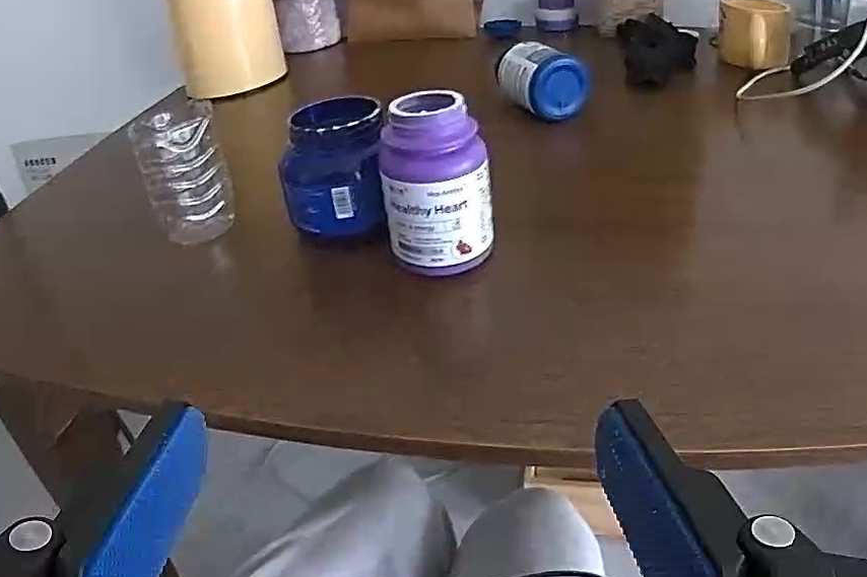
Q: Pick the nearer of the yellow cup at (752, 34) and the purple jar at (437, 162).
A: purple jar
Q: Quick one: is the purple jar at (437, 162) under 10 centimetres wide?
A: yes
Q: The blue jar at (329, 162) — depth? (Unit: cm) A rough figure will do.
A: 38
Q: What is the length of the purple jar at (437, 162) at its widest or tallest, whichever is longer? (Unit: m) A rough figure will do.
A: 0.11
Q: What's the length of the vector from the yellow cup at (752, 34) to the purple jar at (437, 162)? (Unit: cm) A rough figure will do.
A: 50
